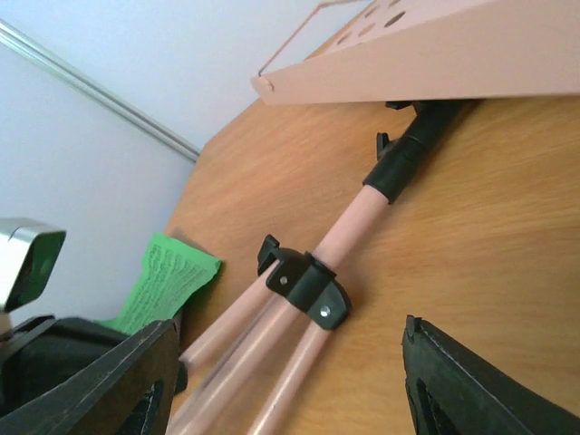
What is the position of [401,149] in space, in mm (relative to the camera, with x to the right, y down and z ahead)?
(74, -42, 230)

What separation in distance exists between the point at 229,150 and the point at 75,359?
0.51m

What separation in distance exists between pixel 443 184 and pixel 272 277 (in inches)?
4.90

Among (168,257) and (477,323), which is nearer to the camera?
(477,323)

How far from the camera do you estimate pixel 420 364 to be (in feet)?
0.28

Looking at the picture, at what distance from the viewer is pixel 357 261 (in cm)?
25.4

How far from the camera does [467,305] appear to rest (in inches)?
6.97

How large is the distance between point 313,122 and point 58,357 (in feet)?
1.14

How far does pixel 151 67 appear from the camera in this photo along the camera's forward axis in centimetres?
69.0

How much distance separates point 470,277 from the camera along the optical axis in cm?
18.3

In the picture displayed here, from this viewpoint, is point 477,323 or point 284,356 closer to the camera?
point 477,323

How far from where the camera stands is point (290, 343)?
264mm

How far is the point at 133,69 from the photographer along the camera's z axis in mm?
709

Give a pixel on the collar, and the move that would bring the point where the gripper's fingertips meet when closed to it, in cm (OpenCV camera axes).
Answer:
[308,285], offset (1.2, 0.8, 11.6)

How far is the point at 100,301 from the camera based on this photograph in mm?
698

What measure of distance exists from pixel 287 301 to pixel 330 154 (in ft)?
0.63

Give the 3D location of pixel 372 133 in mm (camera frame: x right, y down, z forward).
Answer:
(77, -73, 322)

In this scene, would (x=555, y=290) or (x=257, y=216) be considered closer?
(x=555, y=290)
